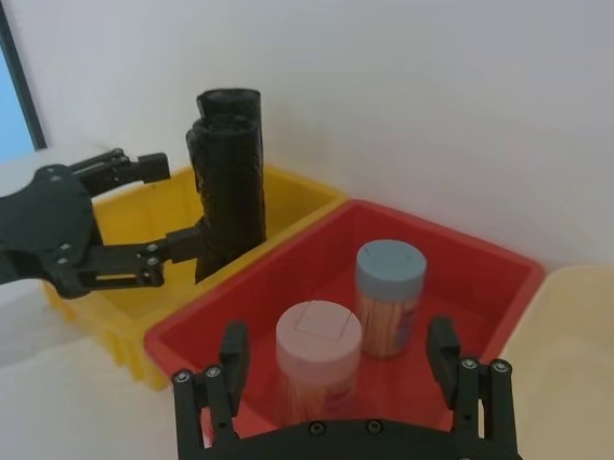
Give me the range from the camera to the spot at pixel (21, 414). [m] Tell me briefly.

0.285 metres, roughly.

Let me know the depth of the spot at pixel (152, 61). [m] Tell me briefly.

Roughly 0.513 metres.

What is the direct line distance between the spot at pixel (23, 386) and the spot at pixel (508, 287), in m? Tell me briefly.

Best guess: 0.364 metres.

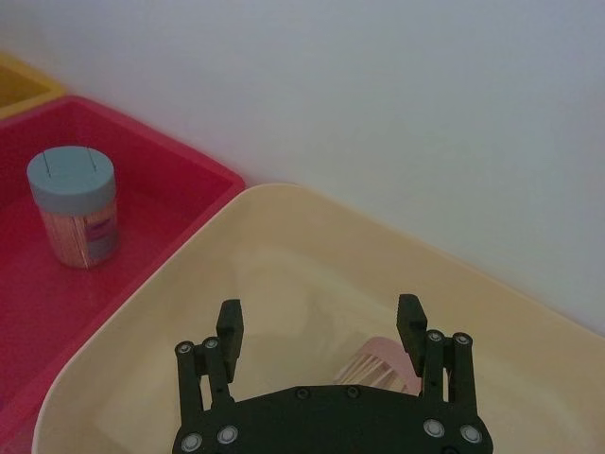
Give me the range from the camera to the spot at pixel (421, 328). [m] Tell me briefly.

0.154 metres, roughly.

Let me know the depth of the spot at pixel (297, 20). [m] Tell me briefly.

Roughly 0.233 metres.

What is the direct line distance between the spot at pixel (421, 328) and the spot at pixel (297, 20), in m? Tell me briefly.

Best guess: 0.198 metres.

